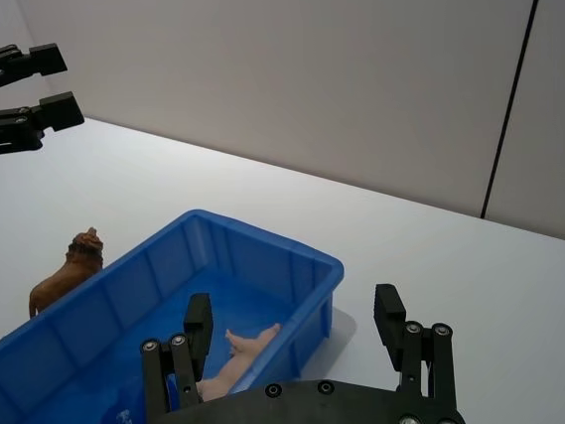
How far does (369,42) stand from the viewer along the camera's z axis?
0.450 metres

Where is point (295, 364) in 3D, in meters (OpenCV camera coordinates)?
(0.010, 0.118, 0.305)

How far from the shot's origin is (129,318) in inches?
14.20

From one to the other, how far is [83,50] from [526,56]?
0.755 metres

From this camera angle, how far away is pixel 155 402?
0.129 m

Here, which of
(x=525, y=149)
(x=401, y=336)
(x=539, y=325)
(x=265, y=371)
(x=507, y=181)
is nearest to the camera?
(x=401, y=336)

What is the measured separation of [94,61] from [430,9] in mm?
638

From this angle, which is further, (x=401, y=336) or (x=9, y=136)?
(x=9, y=136)

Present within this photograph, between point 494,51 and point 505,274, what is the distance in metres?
0.225

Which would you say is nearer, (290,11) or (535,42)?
(535,42)

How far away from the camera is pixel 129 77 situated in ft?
2.366

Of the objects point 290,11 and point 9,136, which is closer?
point 9,136

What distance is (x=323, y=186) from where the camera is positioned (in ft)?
1.822

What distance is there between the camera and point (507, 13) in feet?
1.190

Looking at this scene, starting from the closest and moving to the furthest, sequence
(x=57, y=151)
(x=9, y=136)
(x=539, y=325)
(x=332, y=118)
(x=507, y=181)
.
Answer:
(x=9, y=136)
(x=539, y=325)
(x=507, y=181)
(x=332, y=118)
(x=57, y=151)

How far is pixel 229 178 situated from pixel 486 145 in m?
0.347

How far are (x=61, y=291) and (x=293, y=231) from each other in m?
0.254

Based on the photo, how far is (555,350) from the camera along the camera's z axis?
1.070 ft

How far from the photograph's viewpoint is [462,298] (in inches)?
14.84

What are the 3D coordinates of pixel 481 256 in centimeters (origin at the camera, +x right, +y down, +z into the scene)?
(21.3, 4.8, 42.0)

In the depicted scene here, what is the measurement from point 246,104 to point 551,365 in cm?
48.8

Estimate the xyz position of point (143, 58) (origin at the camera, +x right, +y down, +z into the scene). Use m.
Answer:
(-0.243, -0.269, 0.672)

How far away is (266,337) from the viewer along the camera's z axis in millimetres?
324
